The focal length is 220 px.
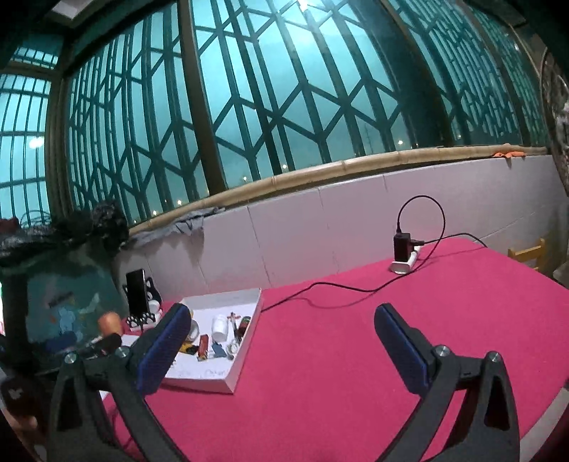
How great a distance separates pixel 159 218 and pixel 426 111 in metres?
1.078

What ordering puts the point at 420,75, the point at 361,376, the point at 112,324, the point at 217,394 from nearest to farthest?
the point at 361,376 → the point at 217,394 → the point at 112,324 → the point at 420,75

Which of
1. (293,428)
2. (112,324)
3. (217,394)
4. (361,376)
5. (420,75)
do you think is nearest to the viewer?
(293,428)

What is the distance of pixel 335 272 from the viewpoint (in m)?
0.618

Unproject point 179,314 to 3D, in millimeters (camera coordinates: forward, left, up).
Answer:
(96, 51, -37)

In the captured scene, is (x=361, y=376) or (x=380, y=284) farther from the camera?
(x=380, y=284)

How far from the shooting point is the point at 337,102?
0.714 m

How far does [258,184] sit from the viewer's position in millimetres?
601

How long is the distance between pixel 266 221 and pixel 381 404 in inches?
19.70

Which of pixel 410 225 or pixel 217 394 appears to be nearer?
pixel 217 394

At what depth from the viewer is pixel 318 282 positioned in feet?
1.887

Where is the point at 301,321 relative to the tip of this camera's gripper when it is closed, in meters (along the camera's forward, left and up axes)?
(0.312, -0.038, -0.136)

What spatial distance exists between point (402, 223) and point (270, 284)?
43.3cm

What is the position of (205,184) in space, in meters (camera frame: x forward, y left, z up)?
(0.795, 0.299, 0.214)

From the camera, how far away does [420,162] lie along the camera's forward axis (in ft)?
1.898

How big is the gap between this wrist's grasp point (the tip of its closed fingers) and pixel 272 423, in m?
0.229

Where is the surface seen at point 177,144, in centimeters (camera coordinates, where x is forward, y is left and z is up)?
(76.0, 42.9, 39.3)

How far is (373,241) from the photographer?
594mm

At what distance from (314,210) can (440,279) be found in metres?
0.373

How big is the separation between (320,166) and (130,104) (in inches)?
37.31

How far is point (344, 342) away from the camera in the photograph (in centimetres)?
34.5

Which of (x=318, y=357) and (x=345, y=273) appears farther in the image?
(x=345, y=273)

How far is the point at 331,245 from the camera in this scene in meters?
0.601

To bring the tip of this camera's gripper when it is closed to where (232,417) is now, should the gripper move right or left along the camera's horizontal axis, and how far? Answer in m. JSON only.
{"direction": "left", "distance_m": 0.074}

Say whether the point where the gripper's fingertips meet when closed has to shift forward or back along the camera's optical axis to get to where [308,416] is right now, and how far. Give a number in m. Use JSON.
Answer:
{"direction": "forward", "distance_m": 0.090}

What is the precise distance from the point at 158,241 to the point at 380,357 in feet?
2.182

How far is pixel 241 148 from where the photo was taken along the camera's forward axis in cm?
77.3
